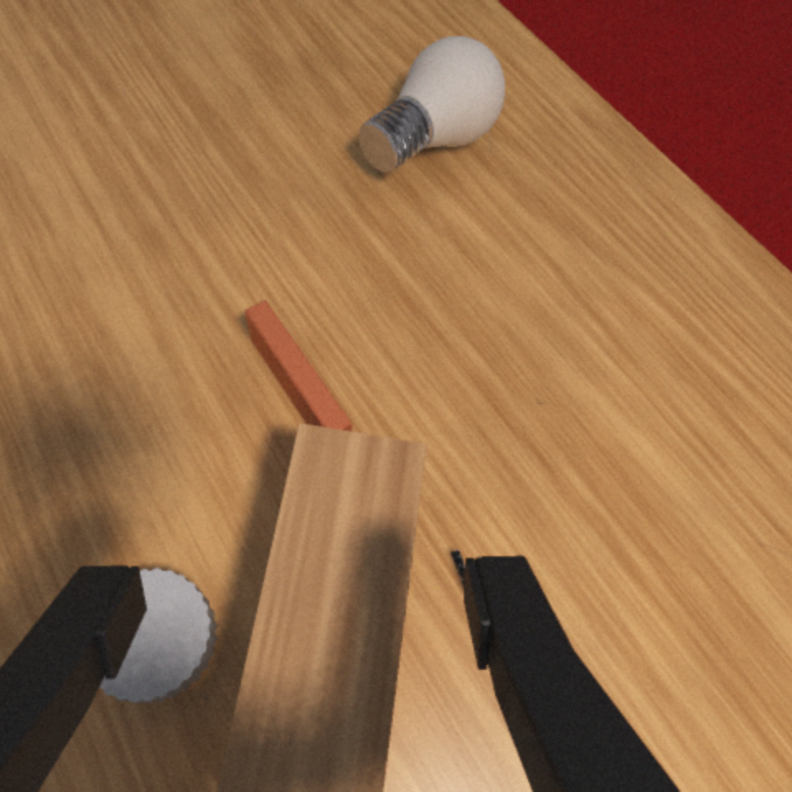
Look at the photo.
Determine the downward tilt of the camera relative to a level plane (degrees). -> 63
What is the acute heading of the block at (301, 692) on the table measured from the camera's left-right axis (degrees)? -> 82
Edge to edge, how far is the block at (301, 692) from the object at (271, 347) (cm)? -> 1
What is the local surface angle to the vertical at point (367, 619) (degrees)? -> 90
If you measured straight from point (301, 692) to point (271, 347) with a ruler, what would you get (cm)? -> 13
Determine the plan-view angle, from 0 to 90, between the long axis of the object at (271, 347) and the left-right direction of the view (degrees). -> 56
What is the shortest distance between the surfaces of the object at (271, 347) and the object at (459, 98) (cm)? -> 10
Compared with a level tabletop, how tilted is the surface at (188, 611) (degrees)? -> 0
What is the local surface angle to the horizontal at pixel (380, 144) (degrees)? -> 89
